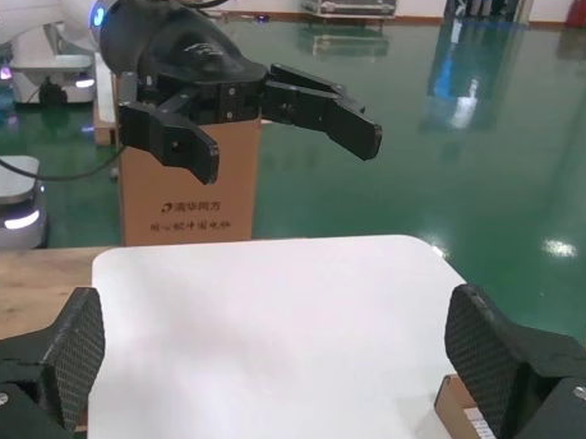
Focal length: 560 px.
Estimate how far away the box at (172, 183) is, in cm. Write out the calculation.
True size ≈ 44.9 cm
Edge pixels: (120, 186), (255, 180)
Apparent size = √((255 − 120)² + (186 − 180)²) = 135 px
Depth = focal length × true size ÷ apparent size = 560 × 44.9 ÷ 135 = 186.3 cm
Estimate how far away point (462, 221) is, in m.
3.009
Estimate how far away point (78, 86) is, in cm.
464.9
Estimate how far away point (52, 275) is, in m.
2.403
